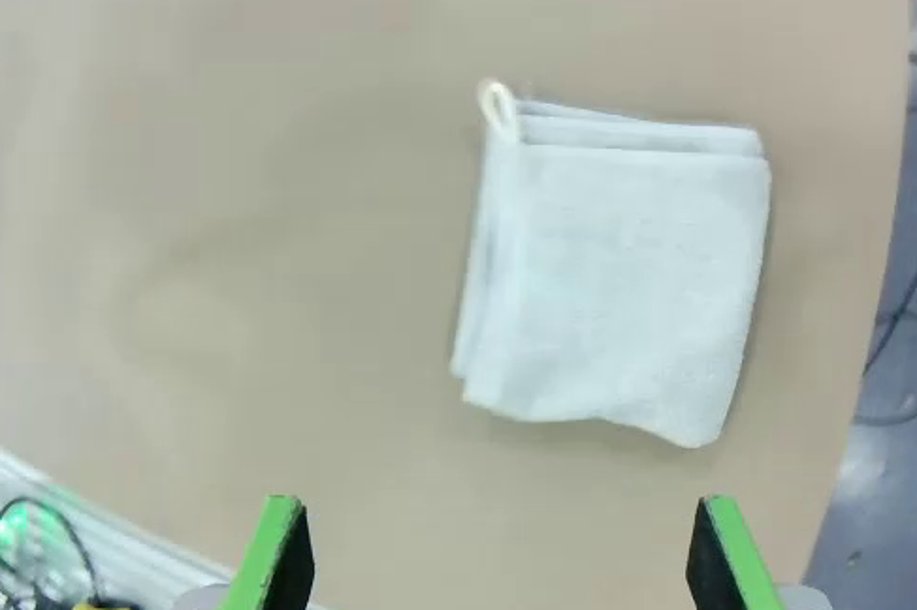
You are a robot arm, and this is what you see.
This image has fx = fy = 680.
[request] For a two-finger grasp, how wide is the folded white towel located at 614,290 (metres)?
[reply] 0.176 metres
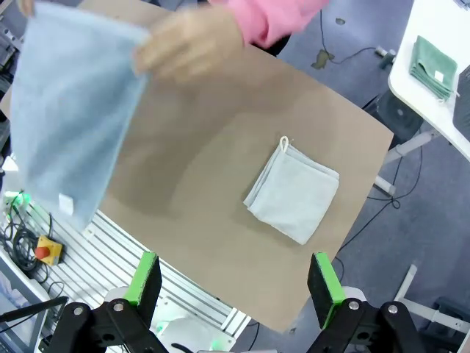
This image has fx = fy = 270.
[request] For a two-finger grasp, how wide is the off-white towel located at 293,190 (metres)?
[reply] 0.174 metres
